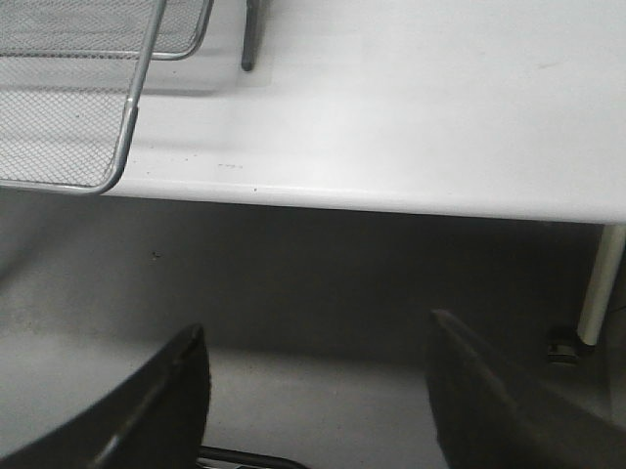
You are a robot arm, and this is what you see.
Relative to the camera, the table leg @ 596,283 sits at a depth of 82.9 centimetres.
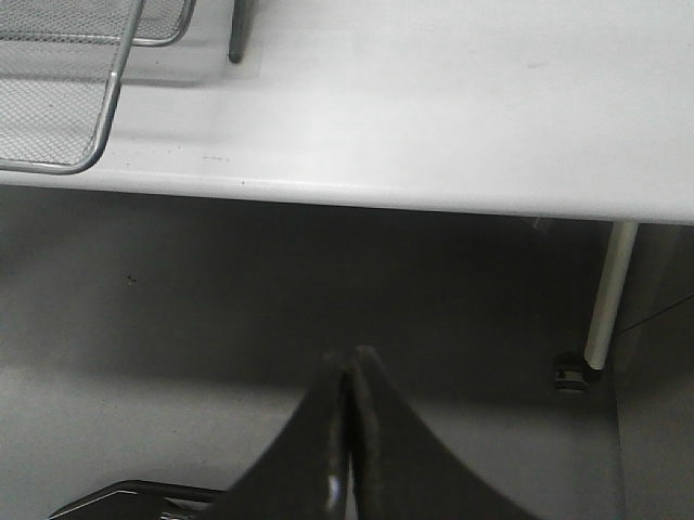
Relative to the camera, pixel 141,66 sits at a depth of 44.6 centimetres.
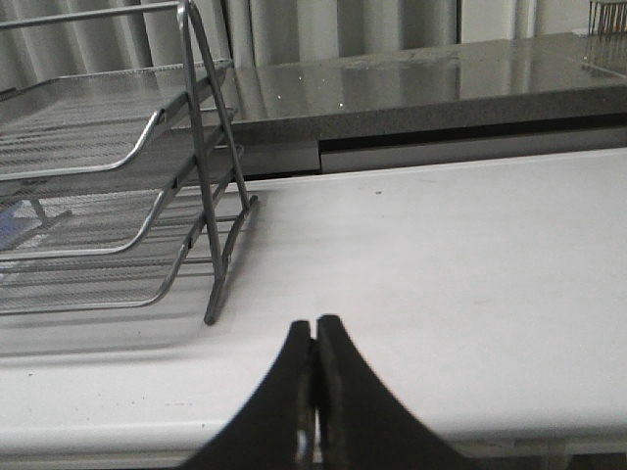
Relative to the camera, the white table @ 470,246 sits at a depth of 52.0 centimetres.
